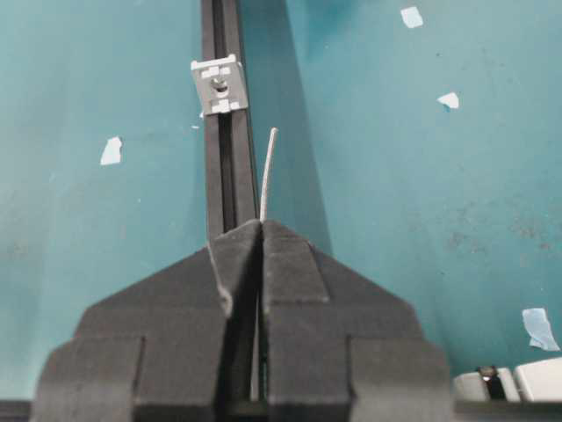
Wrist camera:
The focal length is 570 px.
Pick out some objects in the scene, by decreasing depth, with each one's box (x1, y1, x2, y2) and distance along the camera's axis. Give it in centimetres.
white paper scrap: [400, 6, 423, 29], 33.5 cm
white paper scrap: [100, 137, 122, 165], 30.4 cm
white paper scrap: [437, 92, 459, 109], 29.2 cm
white plastic connector: [191, 54, 248, 115], 24.6 cm
black metal rail: [201, 0, 258, 238], 23.6 cm
white paper scrap: [522, 309, 560, 352], 21.9 cm

